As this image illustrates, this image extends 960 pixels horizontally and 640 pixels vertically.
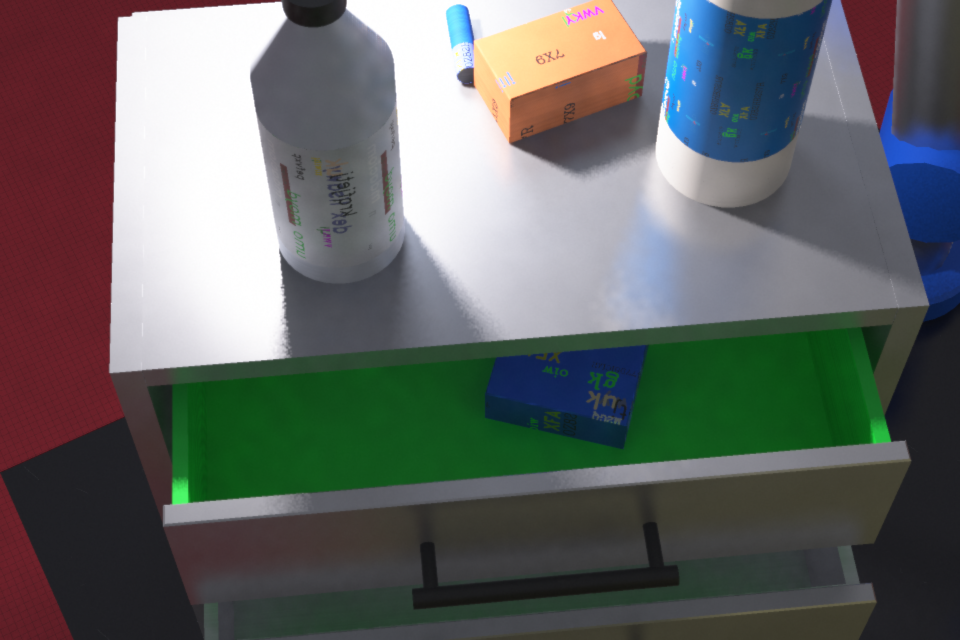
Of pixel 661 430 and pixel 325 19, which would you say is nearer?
pixel 325 19

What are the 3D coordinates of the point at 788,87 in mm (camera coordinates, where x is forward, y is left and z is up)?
(851, -156, 118)

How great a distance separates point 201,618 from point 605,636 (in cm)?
32.0

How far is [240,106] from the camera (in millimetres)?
967

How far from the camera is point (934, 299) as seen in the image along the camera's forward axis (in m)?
1.446

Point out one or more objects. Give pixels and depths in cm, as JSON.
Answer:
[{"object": "bottle", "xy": [330, 141], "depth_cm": 79.9}]

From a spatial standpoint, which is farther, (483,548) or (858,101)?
(858,101)

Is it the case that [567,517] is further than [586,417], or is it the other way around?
[586,417]

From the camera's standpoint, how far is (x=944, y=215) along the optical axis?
1.351 metres

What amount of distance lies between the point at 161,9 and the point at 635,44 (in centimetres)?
189.6

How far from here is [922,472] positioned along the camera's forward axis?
4.571 feet

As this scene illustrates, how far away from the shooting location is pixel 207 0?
8.916 ft

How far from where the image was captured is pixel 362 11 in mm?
1007

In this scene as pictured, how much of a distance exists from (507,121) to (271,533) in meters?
0.263

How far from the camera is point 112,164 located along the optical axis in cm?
253.5

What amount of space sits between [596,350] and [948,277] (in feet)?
1.927

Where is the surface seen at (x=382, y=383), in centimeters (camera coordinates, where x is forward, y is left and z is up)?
(100.1, 5.8, -3.8)

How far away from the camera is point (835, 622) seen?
3.180 feet
